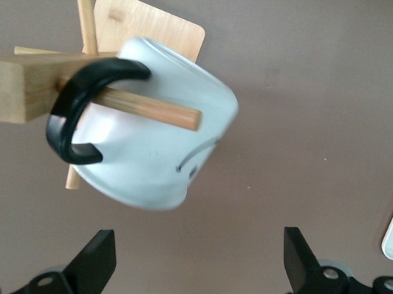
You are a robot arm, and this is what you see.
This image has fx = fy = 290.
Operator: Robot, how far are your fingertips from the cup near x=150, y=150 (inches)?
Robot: 2.2 inches.
